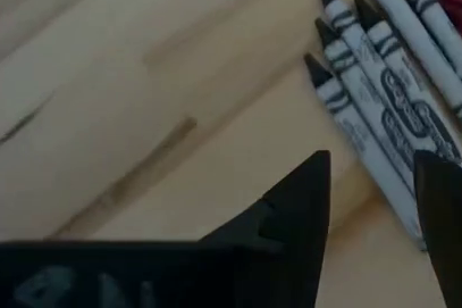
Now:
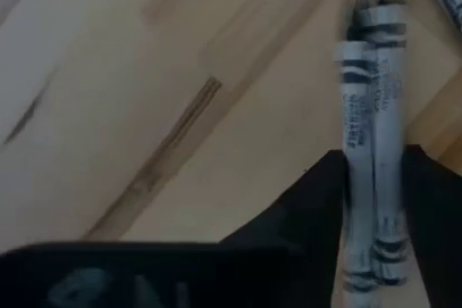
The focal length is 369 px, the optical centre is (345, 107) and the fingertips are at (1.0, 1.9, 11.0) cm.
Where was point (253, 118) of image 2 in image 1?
[217, 155]
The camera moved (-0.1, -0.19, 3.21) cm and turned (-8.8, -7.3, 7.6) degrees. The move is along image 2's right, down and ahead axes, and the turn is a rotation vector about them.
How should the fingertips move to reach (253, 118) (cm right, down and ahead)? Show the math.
Match in image 1: (217, 155)
Lens distortion: small
Corrected for the turn = (217, 155) rotated by (8.8, 7.3, -7.6) degrees = (272, 110)
Disparity in x = 272 - 253 = 19 px
Pixels from centre = 272 - 345 = -73 px
Depth = (focal length * move right - pixels from centre * move ahead) / disparity = (369 * (-0.1) - (-73) * 3.21) / 19 = (-36.9 - (-234.33)) / 19 = 197.43 / 19 = 10.4 cm
Right of the camera = (x - centre x) * depth / focal length = (253 - 345) * 10.4 / 369 = -2.6 cm
Down from the camera = (y - centre y) * depth / focal length = (118 - 107) * 10.4 / 369 = 0.3 cm
From the fingertips = (right, down, depth) - fingertips = (-2.6, 0.3, 10.4) - (1.0, 1.9, 11.0) = (-3.6, -1.6, -0.6) cm
Would closing now pinch that exact spot? maybe
